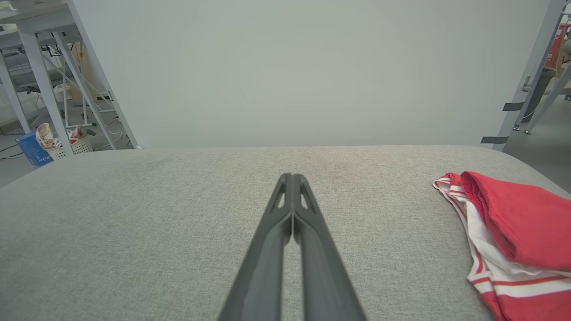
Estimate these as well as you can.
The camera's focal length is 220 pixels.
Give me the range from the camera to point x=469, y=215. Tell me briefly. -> Measured from the camera, point x=469, y=215 is 237 mm away.
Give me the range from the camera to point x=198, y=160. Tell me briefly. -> Measured from the camera, point x=198, y=160 is 437 mm away.
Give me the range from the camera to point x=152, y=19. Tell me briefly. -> Measured from the camera, point x=152, y=19 is 586 mm away.
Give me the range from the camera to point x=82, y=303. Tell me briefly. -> Measured from the camera, point x=82, y=303 is 209 mm away.
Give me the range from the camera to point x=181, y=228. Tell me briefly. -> Measured from the camera, point x=181, y=228 is 277 mm away.
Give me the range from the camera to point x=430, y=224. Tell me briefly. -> Measured from the camera, point x=430, y=224 is 251 mm away.
